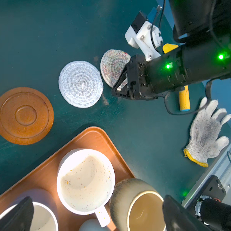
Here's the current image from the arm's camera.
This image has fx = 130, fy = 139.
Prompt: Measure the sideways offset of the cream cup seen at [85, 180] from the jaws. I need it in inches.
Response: Should be 1.0 in left.

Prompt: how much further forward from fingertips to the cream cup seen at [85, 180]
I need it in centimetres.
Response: Roughly 13.9 cm.

